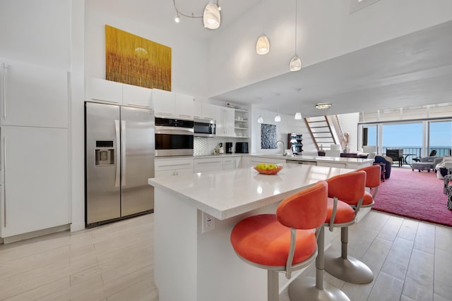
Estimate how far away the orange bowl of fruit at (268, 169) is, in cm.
179.7
